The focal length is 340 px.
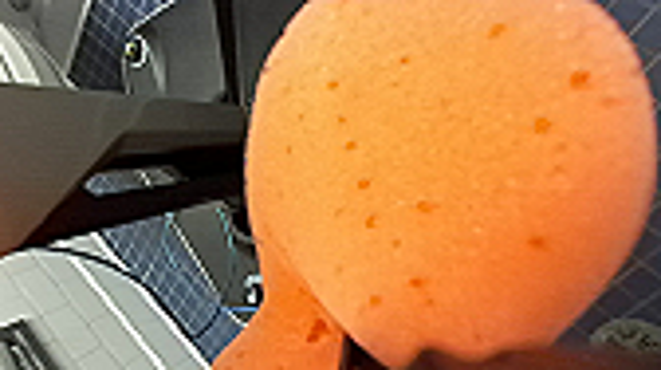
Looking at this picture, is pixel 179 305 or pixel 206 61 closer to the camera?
pixel 206 61

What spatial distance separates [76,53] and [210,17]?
0.793 m

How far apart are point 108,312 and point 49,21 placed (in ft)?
2.830

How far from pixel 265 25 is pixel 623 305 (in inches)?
30.28

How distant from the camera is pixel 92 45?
1022 mm

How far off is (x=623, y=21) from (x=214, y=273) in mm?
714

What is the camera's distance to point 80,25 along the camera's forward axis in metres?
1.006

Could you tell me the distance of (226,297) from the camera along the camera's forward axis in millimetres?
533

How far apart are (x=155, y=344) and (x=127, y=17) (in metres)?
0.955

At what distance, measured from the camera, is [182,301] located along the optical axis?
3.227 feet

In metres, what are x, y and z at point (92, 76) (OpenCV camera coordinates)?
(-0.695, -0.339, 1.038)

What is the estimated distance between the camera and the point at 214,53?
1.746ft

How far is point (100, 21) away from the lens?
39.20 inches

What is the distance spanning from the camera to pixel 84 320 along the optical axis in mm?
1022

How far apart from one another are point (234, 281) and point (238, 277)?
0.034ft

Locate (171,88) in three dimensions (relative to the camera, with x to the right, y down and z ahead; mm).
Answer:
(-252, -167, 576)

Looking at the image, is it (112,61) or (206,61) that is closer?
(206,61)

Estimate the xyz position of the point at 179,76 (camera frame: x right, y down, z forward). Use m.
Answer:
(-0.235, -0.184, 0.567)

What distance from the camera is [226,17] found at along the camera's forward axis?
54.5 centimetres

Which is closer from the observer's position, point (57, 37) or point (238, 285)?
point (238, 285)

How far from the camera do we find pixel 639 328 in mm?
590
